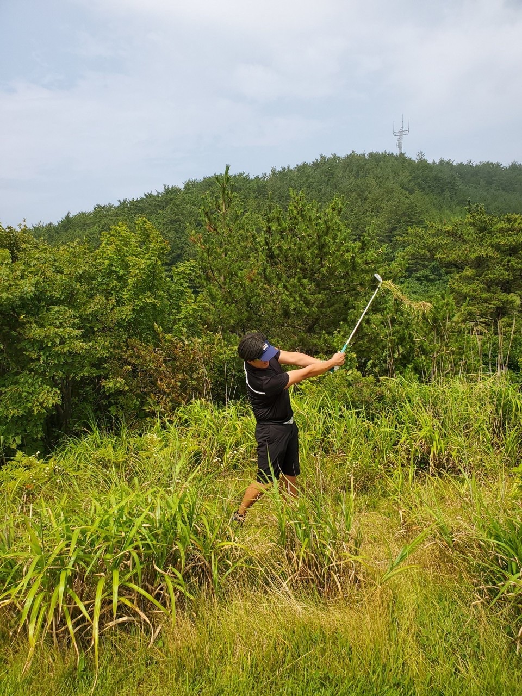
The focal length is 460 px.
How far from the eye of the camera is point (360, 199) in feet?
197

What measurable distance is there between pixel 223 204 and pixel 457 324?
712cm

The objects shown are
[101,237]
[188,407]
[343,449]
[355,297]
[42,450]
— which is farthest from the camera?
[355,297]

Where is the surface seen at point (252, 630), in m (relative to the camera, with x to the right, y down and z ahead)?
(-0.04, 1.31, 2.14)

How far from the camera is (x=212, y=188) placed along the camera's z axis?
70938 millimetres

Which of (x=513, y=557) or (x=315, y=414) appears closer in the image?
(x=513, y=557)

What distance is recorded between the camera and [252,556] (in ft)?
8.30

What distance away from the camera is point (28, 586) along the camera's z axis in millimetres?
2320

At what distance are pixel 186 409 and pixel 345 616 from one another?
3.50 metres

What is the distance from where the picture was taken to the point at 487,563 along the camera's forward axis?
7.65ft

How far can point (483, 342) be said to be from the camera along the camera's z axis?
28.3 ft

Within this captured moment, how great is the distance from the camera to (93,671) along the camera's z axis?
2.03 m

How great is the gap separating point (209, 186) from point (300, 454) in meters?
74.9

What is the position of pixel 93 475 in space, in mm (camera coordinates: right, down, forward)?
(-1317, 1001, 3641)

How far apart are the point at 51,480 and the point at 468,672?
120 inches

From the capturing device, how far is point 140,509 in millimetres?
2592

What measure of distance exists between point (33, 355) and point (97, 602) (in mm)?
4835

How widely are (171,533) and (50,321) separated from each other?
4723 millimetres

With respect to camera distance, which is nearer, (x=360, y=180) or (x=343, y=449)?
(x=343, y=449)

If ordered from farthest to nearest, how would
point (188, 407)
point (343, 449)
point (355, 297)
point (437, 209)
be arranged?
point (437, 209) > point (355, 297) > point (188, 407) > point (343, 449)

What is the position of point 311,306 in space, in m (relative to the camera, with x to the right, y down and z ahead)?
(1.19, -0.98, 10.93)

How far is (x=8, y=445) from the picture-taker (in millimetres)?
5809
